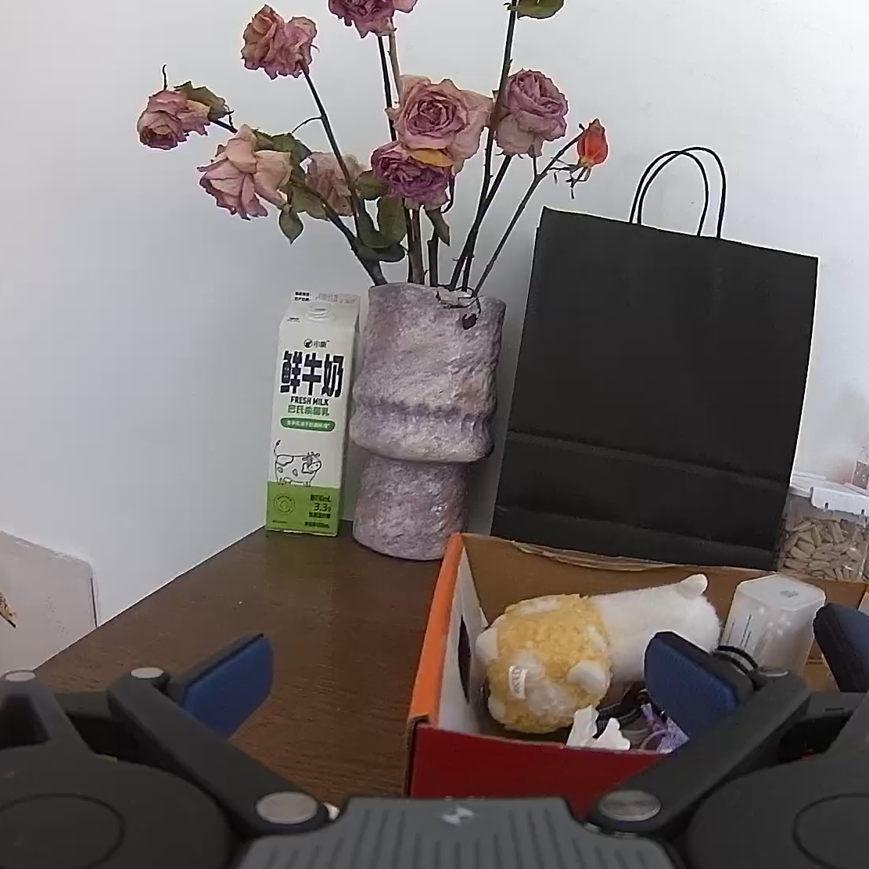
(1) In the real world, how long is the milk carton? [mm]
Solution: 231 millimetres
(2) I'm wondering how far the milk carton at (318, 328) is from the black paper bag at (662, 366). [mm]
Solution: 309 millimetres
